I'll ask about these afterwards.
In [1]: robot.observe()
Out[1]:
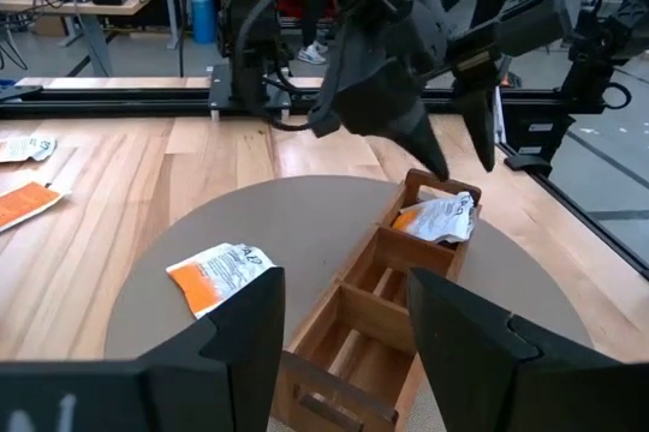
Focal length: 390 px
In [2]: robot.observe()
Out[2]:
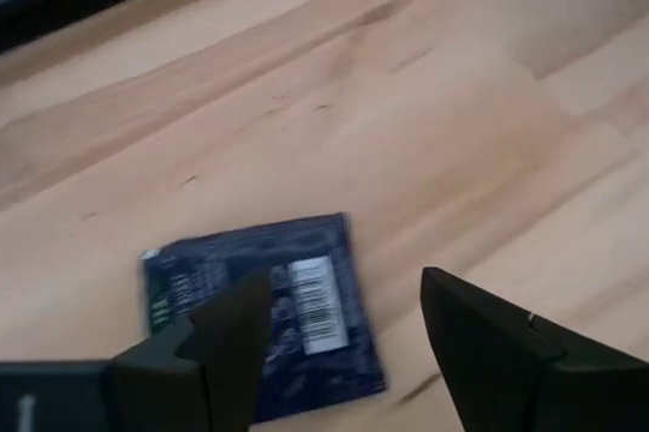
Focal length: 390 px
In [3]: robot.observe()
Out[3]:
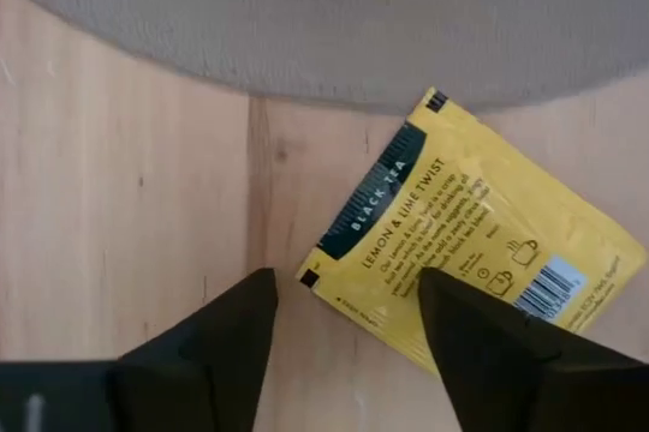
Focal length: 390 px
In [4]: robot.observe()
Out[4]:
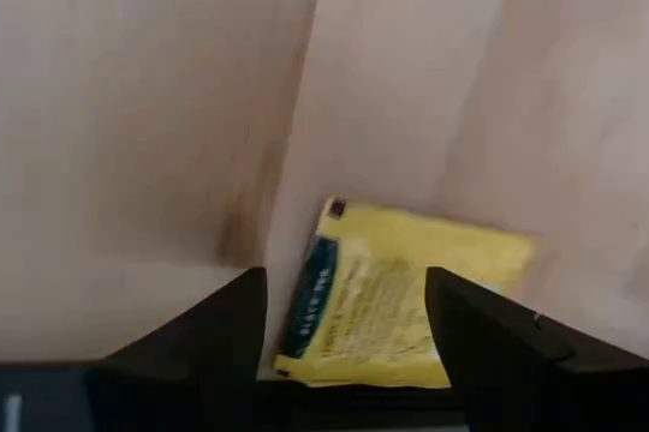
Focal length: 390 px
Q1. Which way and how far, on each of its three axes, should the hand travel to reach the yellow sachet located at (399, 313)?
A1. The TCP reaches the yellow sachet located at (399, 313) after a tool-frame translation of 1.9 cm to the right, 1.9 cm down and 1.5 cm forward.

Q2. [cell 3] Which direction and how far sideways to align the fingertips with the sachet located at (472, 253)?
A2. Lining my fingers up with the sachet located at (472, 253) takes a sideways move of 3.3 cm to the right.

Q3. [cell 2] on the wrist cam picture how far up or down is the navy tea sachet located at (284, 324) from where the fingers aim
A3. In the eye-in-hand camera, the up/down gap between the gripper's aim and the navy tea sachet located at (284, 324) is 2.1 cm down.

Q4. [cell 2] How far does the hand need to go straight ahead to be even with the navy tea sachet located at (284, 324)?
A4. The approach depth from the fingertips to the navy tea sachet located at (284, 324) is about 1.2 cm.

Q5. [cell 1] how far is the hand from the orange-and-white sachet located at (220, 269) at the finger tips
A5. The Euclidean distance from the gripper fingertips to the orange-and-white sachet located at (220, 269) is 24.2 cm.

